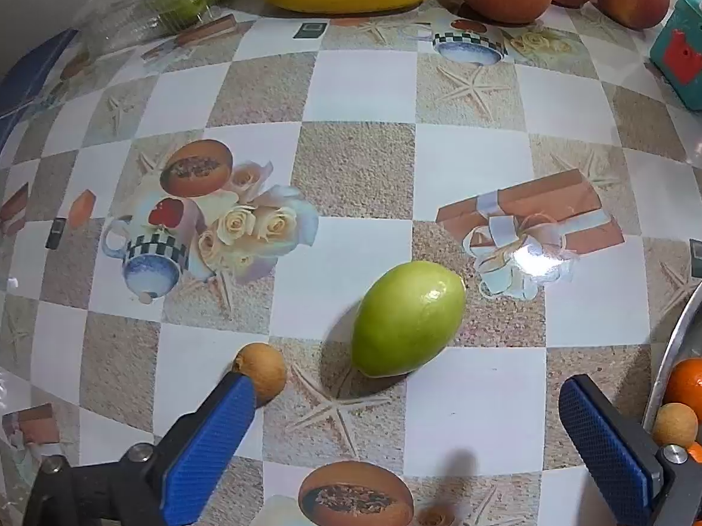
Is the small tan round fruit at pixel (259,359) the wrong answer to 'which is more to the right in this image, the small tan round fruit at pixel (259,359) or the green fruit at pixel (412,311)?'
yes
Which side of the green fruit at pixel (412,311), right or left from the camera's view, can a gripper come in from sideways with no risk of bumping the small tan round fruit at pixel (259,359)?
right
